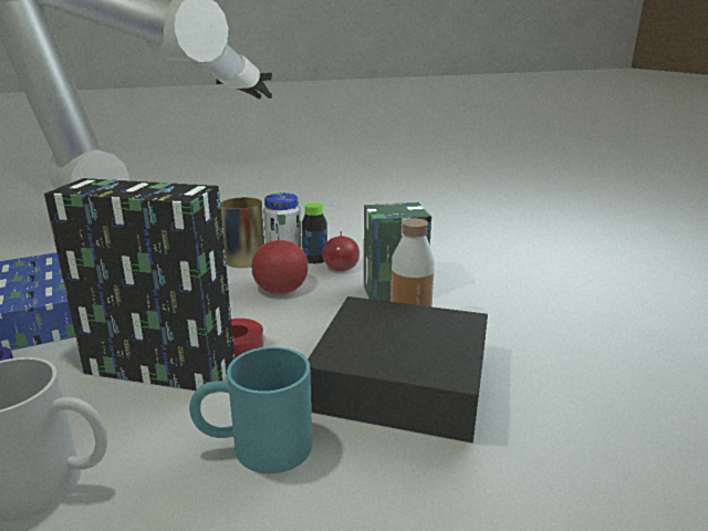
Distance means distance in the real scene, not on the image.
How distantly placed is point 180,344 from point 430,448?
275mm

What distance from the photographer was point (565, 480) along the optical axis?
497mm

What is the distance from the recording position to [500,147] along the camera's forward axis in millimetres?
1802

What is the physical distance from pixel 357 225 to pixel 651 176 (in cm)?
83.1

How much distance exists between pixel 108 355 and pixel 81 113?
0.534m

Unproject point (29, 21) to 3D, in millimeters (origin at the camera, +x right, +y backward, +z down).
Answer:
(-506, -856, -380)

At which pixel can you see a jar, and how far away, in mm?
[282,218], 905 mm

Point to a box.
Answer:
[401, 367]

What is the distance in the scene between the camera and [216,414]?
573 mm

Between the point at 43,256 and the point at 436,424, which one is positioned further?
the point at 43,256

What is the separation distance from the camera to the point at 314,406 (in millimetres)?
572

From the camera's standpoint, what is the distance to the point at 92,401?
591 mm

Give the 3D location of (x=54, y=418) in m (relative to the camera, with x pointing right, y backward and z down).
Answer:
(-0.243, -0.446, 0.124)

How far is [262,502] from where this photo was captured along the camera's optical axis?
1.534ft

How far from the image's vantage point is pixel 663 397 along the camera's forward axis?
608 mm

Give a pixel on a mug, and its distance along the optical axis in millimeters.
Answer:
[241,230], 893 millimeters

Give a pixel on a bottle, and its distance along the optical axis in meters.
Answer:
[413, 266], 0.667 meters

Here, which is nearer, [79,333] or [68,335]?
[79,333]

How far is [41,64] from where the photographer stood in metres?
0.885

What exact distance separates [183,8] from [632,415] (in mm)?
868

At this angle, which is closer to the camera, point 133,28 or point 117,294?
point 117,294
